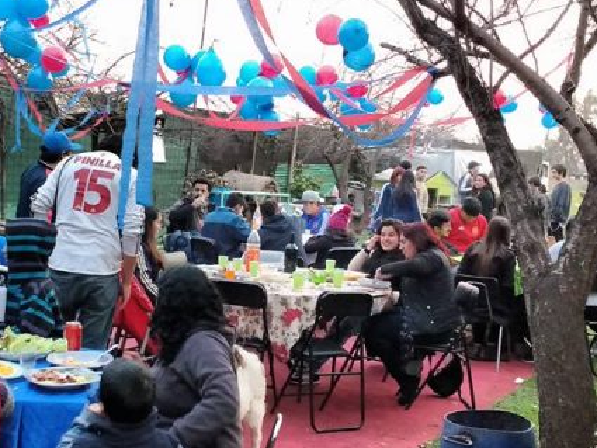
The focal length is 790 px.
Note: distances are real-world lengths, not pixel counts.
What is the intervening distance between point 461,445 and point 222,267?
10.2ft

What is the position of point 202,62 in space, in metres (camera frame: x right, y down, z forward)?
(-0.91, -1.53, 7.53)

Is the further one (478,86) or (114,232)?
(114,232)

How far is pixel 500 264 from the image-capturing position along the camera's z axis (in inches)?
287

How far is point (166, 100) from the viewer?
7.93 m

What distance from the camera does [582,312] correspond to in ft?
10.6

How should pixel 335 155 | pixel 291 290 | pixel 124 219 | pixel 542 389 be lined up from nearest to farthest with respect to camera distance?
pixel 542 389
pixel 124 219
pixel 291 290
pixel 335 155

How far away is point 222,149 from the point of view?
2018 cm

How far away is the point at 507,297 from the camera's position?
748cm

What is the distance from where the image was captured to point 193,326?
2.75m

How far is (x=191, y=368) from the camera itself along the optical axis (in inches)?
106

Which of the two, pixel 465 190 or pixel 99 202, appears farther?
pixel 465 190

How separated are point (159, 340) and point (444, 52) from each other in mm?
1628

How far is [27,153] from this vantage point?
12.4m

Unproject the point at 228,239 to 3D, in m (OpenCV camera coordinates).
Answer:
(-0.70, 0.15, 7.85)

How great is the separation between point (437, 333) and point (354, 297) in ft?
2.99

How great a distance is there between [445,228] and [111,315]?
5.16 metres

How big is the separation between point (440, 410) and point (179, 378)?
3.62 m

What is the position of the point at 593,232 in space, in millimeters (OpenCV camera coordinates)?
(1141, 35, 3211)

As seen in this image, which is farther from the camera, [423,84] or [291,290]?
[291,290]

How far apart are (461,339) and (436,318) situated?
0.33m

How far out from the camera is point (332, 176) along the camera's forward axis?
23.6 meters

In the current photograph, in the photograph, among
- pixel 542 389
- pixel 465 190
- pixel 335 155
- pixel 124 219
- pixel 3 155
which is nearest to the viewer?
pixel 542 389
